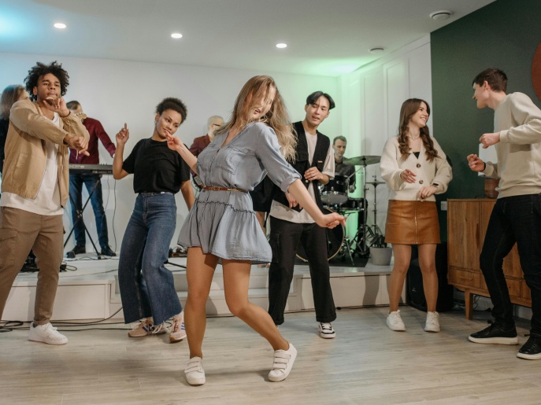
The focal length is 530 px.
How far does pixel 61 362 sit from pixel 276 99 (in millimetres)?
1764

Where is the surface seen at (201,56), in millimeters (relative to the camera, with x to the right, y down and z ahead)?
(-875, -1850, 6667)

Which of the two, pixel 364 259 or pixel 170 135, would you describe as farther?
pixel 364 259

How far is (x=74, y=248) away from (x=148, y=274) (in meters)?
3.49

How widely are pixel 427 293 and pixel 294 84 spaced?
4571 mm

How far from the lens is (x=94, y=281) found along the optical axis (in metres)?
3.84

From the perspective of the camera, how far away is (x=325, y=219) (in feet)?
6.90

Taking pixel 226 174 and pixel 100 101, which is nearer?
pixel 226 174

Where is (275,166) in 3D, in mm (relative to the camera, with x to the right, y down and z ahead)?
(20, -152, 2221)

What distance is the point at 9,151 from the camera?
2.92 m

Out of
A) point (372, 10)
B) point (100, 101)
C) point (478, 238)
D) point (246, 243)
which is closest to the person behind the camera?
point (246, 243)

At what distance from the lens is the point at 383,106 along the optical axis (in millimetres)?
6552

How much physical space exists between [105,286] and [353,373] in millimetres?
2045

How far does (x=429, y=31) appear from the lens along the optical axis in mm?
5591

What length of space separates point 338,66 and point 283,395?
220 inches

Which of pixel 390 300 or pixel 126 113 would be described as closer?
pixel 390 300

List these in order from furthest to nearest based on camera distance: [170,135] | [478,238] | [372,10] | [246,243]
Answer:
[372,10] > [478,238] > [170,135] > [246,243]

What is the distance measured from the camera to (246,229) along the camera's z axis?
7.43ft

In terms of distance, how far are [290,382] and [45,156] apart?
1825 millimetres

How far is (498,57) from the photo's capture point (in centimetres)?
468

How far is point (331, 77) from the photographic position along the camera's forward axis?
304 inches

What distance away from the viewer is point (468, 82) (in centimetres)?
504

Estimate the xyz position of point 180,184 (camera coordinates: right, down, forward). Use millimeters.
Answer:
(-566, -114, 3326)
